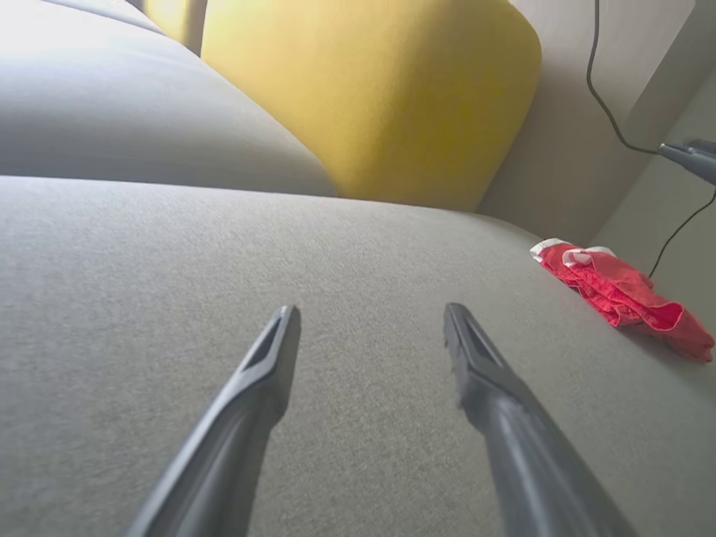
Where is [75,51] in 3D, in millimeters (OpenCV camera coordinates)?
(-531, -409, 662)

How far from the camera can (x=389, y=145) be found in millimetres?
582

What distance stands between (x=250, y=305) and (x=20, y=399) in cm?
10.9

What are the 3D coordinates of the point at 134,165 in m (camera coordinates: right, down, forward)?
(-0.268, -0.124, 0.437)

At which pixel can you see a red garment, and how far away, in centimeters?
(627, 298), 37.3 centimeters

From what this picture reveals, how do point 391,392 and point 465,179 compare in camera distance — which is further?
point 465,179

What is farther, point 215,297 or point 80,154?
point 80,154

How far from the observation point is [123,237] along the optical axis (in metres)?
0.239

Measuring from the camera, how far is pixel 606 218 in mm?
770

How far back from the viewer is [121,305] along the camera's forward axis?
7.50 inches

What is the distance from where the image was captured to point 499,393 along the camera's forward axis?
0.072m

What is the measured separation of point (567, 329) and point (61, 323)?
386 millimetres

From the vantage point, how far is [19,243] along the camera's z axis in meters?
0.204

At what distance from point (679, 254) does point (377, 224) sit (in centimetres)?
71.5

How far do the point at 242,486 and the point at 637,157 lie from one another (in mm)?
896

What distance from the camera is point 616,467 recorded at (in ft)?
0.726

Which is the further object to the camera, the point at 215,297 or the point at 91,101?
the point at 91,101

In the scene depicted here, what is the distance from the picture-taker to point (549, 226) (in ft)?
2.303
